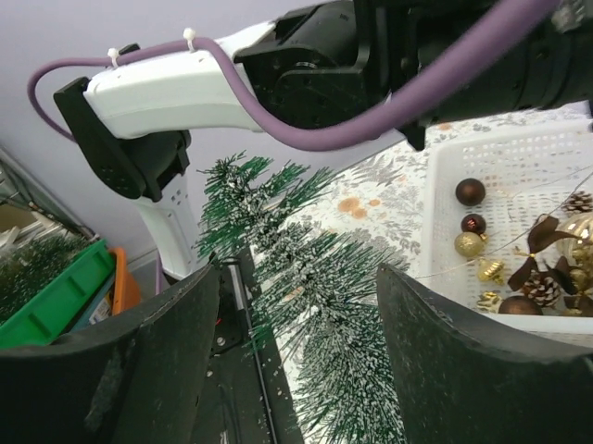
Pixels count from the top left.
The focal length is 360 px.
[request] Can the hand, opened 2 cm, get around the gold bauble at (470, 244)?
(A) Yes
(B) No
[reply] B
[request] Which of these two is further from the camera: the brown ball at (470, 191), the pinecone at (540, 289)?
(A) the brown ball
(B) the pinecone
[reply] A
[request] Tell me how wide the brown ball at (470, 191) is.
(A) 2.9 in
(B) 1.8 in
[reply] B
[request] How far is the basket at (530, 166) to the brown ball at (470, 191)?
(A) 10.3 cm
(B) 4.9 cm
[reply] A
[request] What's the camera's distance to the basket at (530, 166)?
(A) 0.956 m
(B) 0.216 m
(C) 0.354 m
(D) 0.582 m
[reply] D
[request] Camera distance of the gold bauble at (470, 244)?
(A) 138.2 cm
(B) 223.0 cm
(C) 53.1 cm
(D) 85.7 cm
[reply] C
